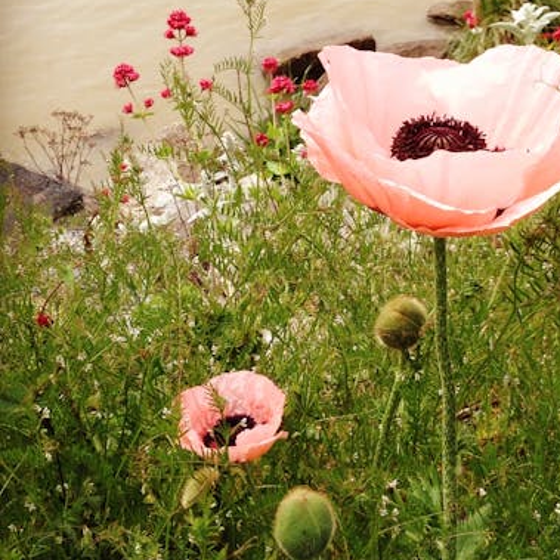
point-to-point distance the green stem at (389, 412)–the dark purple flower center at (435, 136) ... 149 millimeters
sensor-to-dark purple flower center at (435, 136) distance ... 696 millimeters
3D dist the large pink poppy at (448, 136) to the spot at (278, 469) ... 220 millimeters
the large pink poppy at (448, 136) camera depth ... 697 millimeters
